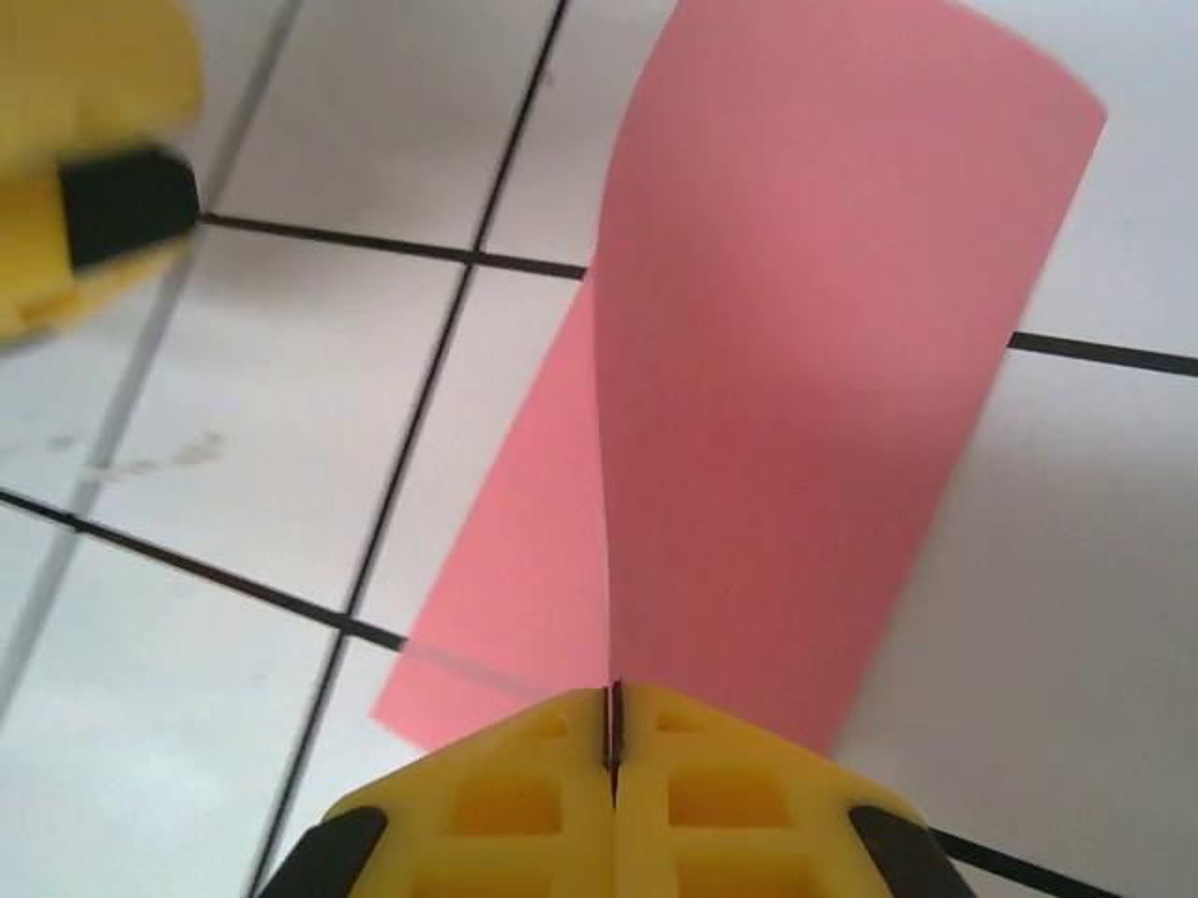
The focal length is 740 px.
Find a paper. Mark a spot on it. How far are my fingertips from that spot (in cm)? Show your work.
Where the fingertips would meet: at (614, 729), depth ≈ 9.3 cm
Paper: at (843, 178), depth ≈ 17.2 cm
Forward = object depth - fingertip depth = 17.2 - 9.3 = 7.9 cm
Right of the fingertips ≈ 5.5 cm
Down from the fingertips ≈ -10.0 cm
Distance = sqrt(forward^2 + right^2 + down^2) = sqrt(7.9^2 + 5.5^2 + (-10.0)^2) = 13.9 cm
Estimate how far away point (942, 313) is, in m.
0.158
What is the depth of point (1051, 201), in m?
0.158
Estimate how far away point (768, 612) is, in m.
0.154
